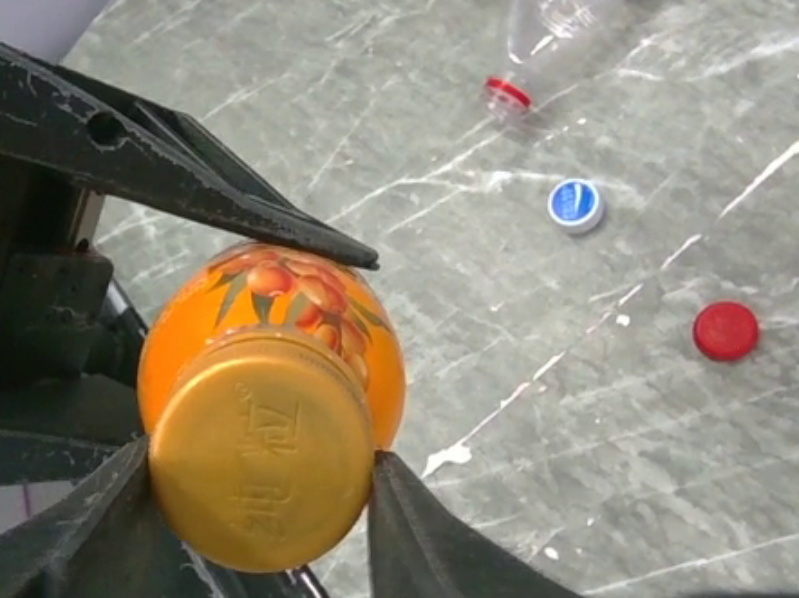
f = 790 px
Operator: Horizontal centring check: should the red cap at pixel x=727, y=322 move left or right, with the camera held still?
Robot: left
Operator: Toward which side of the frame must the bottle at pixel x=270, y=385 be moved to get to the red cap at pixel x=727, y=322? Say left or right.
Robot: right
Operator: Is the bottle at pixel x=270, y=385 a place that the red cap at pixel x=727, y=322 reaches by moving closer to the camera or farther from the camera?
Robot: closer
